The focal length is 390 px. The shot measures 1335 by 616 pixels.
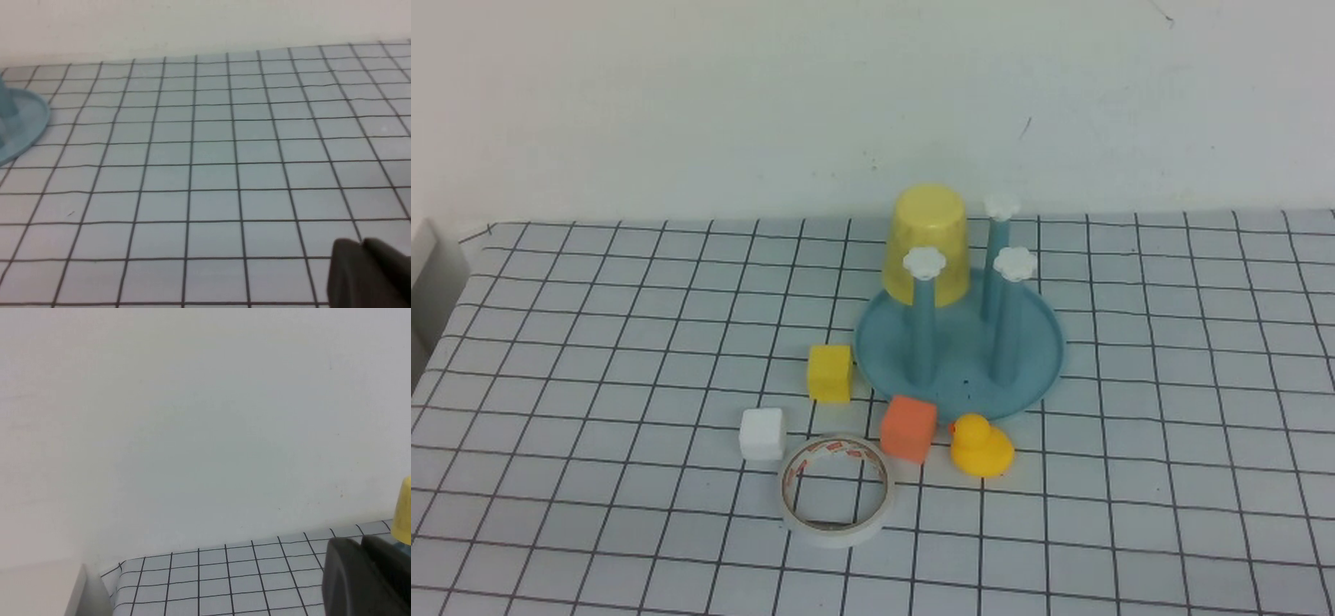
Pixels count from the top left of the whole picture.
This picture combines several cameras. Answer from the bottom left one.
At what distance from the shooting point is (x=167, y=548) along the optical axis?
2.253 feet

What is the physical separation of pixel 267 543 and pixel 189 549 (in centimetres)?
13.8

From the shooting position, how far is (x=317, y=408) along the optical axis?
24.13 inches

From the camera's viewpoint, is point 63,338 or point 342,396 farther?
point 342,396

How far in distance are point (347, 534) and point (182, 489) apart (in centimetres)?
29.6

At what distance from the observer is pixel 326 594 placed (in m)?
0.11

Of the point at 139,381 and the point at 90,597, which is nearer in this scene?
the point at 139,381

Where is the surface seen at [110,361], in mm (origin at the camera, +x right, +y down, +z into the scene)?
(-136, -149, 554)

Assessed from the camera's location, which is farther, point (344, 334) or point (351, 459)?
point (351, 459)

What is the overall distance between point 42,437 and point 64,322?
17.1 centimetres

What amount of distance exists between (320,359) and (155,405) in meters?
0.26

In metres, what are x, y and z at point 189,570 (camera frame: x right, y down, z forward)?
(-0.028, 0.170, 0.633)

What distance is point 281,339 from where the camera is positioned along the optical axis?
1.857ft

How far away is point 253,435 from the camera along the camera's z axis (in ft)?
2.03

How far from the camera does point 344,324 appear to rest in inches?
22.31

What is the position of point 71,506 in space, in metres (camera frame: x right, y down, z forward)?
(-0.219, 0.065, 0.637)

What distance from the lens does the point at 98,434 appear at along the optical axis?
595 mm

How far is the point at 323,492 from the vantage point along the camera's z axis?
2.211 feet

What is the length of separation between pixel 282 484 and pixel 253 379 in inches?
7.43

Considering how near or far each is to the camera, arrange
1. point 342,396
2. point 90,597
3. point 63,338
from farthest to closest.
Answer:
point 90,597 > point 342,396 > point 63,338

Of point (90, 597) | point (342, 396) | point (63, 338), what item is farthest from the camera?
point (90, 597)

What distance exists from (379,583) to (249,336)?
0.52 meters

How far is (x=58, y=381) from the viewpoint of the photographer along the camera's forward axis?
0.56 m
